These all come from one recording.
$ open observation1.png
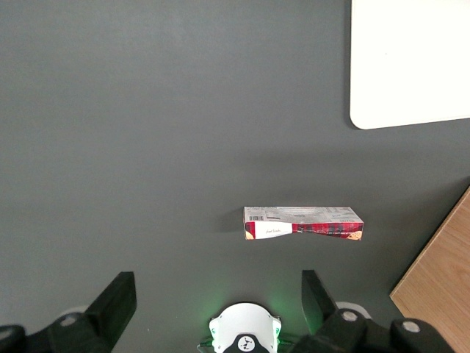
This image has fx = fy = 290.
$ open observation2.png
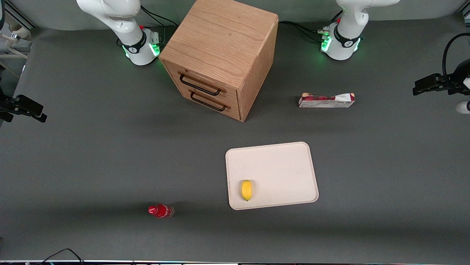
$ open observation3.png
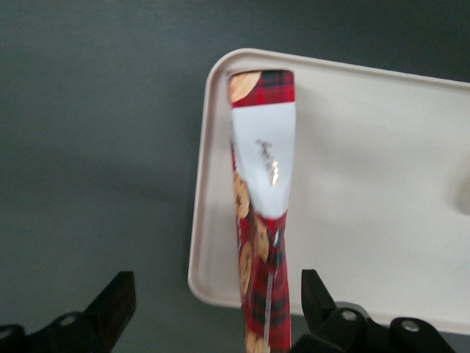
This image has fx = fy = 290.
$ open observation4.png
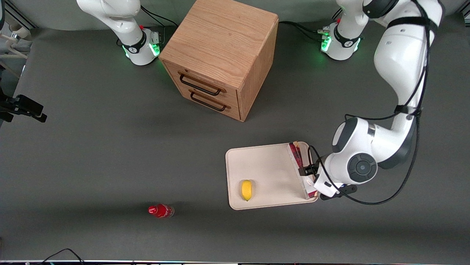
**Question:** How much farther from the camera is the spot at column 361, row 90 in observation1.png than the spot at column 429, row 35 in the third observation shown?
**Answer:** 31.0 cm.

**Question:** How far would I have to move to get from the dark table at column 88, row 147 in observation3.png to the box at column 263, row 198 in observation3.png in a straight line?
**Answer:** 19.0 cm.

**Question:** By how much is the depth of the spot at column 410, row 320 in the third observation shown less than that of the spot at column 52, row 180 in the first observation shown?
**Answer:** 51.9 cm.

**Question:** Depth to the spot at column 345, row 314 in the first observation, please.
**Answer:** 10.3 cm.

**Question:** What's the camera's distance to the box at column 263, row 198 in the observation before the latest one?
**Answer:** 19.8 cm.

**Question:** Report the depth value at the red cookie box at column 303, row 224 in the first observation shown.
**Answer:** 56.5 cm.

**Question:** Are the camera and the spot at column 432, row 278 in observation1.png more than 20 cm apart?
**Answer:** Yep.

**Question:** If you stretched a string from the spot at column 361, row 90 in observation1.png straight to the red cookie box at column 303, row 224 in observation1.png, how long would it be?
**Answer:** 28.4 cm.

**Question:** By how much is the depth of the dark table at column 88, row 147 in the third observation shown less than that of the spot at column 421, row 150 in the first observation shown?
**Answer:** 30.9 cm.

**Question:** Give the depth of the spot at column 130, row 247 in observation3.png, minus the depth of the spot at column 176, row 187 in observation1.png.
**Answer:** -30.6 cm.

